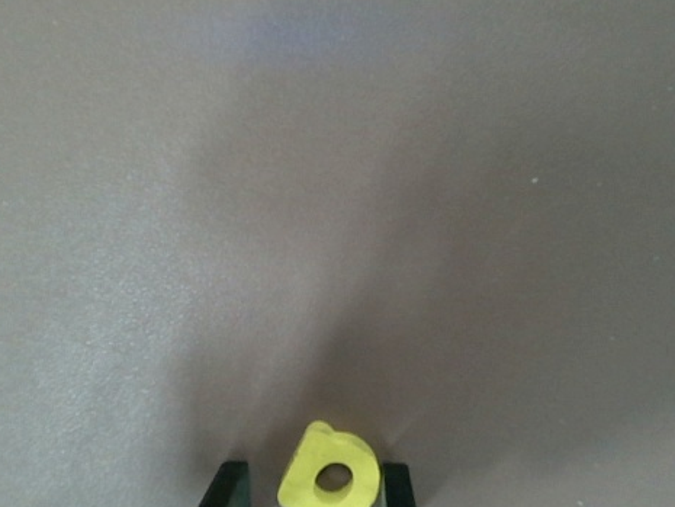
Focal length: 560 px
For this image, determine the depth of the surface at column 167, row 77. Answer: 148 millimetres.
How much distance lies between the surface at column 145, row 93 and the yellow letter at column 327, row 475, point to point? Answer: 113 millimetres.
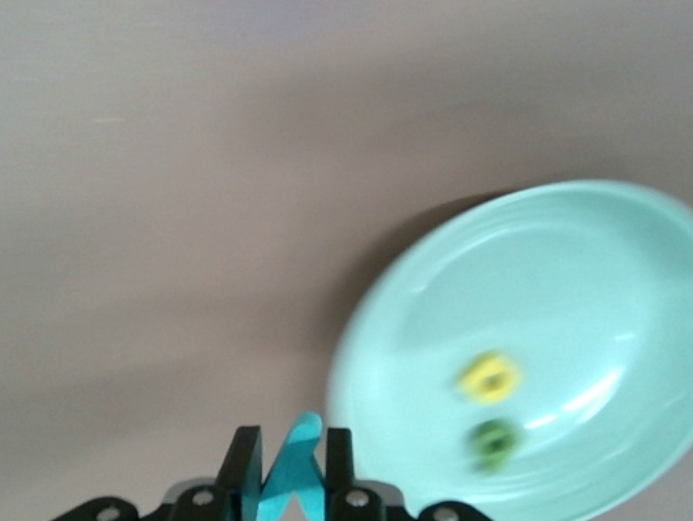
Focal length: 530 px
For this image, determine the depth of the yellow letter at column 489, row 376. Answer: 271 millimetres.
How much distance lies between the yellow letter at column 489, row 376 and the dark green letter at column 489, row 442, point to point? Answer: 44 millimetres.
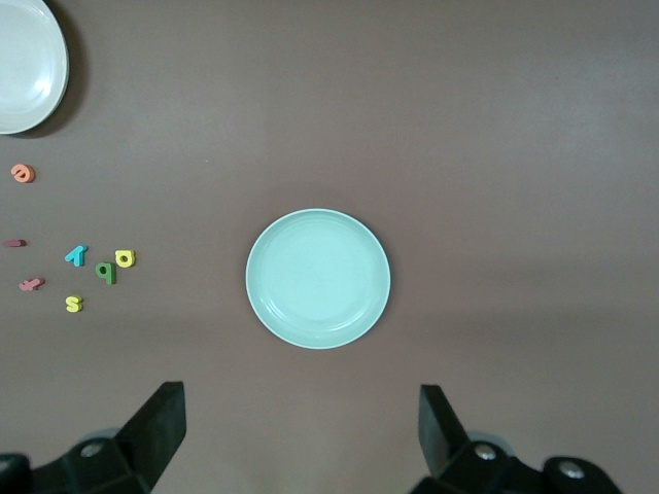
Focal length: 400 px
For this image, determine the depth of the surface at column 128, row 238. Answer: 577 millimetres.
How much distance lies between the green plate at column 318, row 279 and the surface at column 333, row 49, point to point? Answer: 306 millimetres.
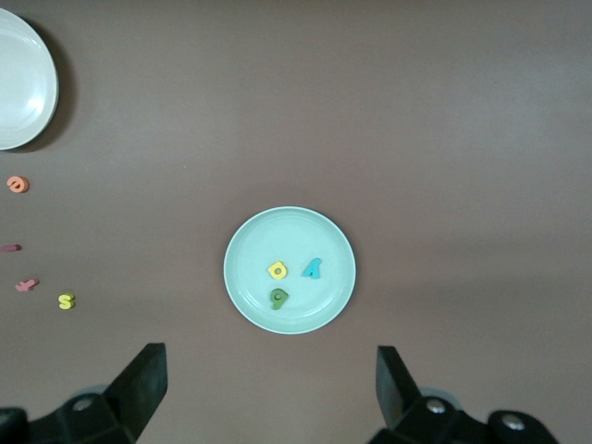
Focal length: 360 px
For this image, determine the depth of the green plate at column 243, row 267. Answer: 557 millimetres.
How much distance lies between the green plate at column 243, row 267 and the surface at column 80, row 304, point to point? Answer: 287 millimetres.
